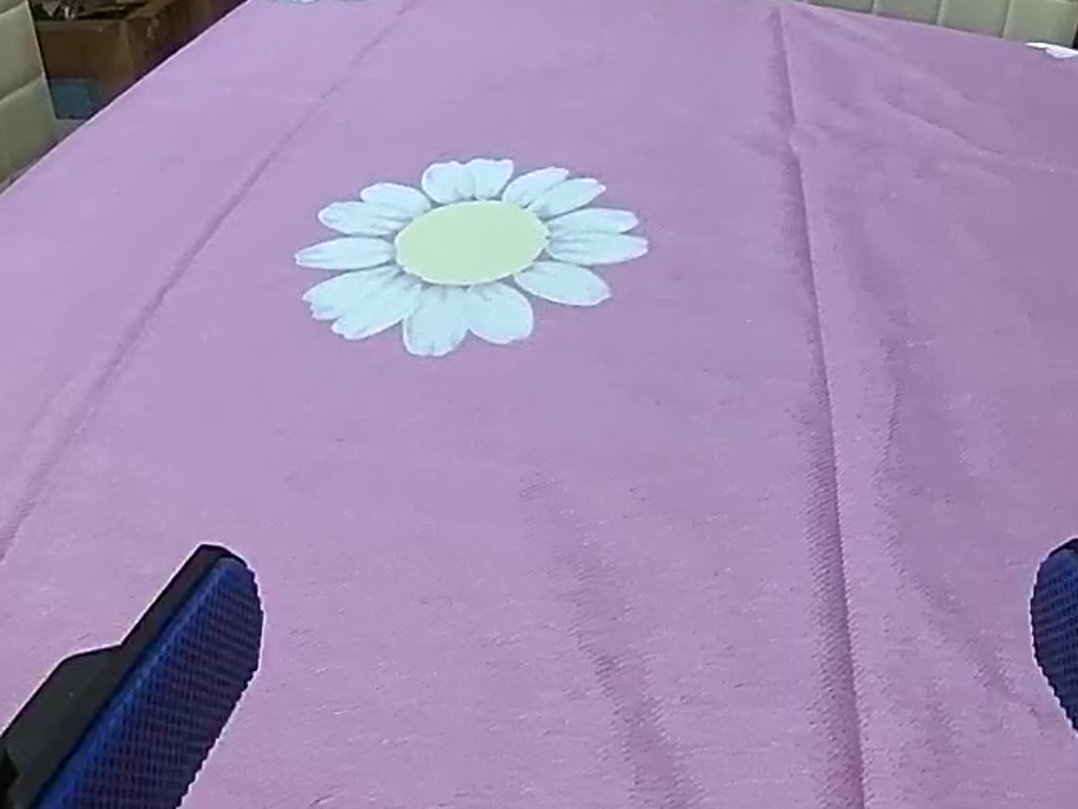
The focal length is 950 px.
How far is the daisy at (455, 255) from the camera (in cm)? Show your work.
Real size ≈ 13.0 cm
Edges: (326, 279), (636, 223)
Apparent size = √((636 - 326)² + (279 - 223)²) = 315 px
Distance from the camera = focal length · real size / apparent size = 950 · 13.0 / 315 = 39.2 cm
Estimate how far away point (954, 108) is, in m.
0.533
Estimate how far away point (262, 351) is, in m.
0.314
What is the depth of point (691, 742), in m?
0.212
